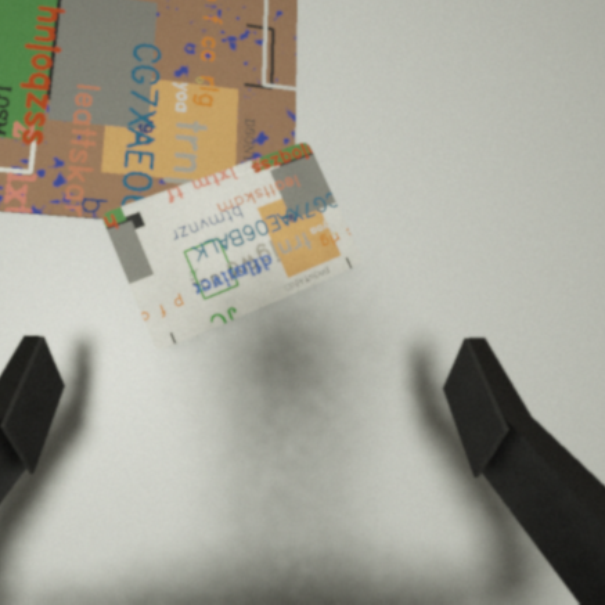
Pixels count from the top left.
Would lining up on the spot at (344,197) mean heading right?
Yes.
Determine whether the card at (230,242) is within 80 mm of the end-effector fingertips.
Yes.
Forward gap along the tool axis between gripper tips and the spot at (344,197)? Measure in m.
Roughly 0.086 m.
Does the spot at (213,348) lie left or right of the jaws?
For the spot at (213,348), it's left.
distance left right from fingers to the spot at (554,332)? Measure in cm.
12.6 cm right, roughly.
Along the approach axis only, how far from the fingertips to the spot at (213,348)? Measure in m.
0.033 m more.
